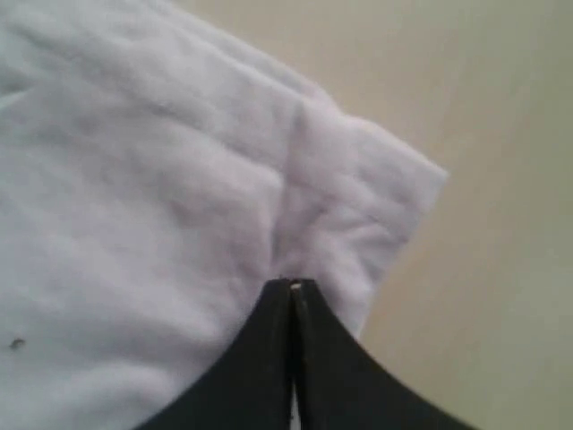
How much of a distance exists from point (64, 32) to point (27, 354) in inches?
3.18

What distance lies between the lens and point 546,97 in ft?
0.54

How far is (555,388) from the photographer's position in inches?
6.58

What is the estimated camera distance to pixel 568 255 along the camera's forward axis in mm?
168

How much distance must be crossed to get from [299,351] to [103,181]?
0.223 feet

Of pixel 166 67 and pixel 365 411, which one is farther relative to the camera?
pixel 166 67

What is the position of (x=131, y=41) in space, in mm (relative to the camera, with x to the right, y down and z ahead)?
(-41, -41, 118)

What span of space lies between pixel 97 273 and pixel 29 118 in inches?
1.68

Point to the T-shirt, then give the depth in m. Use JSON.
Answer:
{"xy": [134, 179], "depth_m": 0.119}

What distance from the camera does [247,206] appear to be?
121 millimetres

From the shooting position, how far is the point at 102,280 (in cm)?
11.3

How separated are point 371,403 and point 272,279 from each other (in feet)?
0.18

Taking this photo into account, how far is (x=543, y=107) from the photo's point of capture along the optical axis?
0.16 meters

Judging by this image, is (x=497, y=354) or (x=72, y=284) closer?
(x=72, y=284)

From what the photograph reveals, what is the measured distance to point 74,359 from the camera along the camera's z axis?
11.2cm

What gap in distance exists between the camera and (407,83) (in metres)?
0.15

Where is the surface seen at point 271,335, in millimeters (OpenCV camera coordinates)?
(-3, 28, 87)

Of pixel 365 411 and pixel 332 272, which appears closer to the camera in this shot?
pixel 365 411
